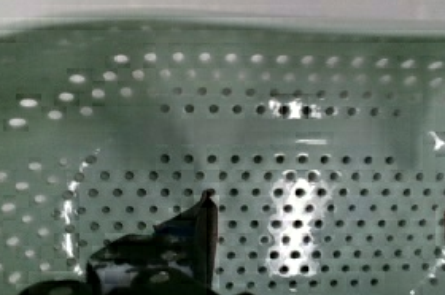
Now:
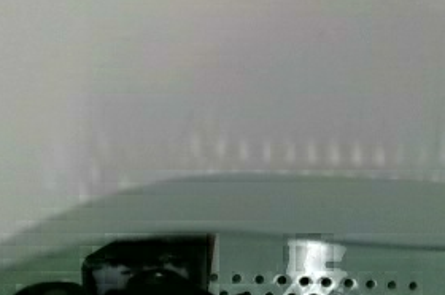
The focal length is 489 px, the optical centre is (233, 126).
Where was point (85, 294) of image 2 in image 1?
on the gripper
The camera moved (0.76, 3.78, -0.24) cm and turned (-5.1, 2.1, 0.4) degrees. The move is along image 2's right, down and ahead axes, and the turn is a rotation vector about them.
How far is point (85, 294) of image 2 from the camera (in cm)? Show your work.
Same point in image 1: it moves with the camera, so can't triangulate
Depth by eye ≈ 9.4 cm
